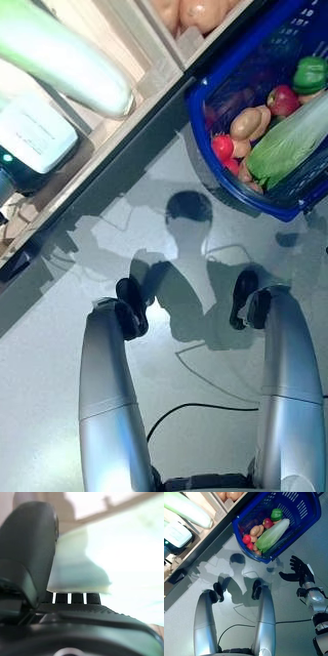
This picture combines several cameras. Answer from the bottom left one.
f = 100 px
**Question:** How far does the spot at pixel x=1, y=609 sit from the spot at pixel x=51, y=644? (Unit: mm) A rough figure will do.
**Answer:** 29

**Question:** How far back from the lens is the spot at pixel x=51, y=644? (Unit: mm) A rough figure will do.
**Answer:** 41

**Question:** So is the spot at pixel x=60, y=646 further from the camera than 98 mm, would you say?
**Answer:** nope

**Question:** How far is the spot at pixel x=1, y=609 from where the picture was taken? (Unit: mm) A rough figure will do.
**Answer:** 45

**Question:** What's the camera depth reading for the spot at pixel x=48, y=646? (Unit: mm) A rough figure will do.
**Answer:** 40

